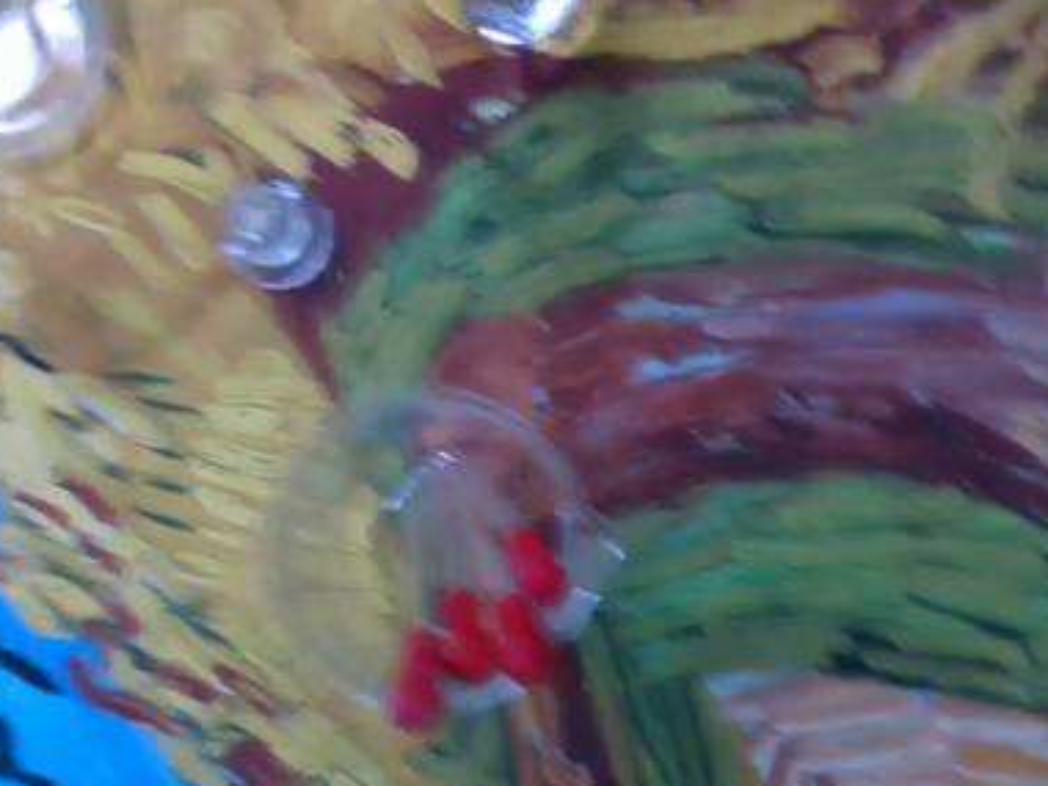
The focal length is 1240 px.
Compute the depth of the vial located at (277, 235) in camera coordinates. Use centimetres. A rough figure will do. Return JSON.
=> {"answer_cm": 43}
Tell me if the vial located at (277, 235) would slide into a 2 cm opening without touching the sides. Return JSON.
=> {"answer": false}
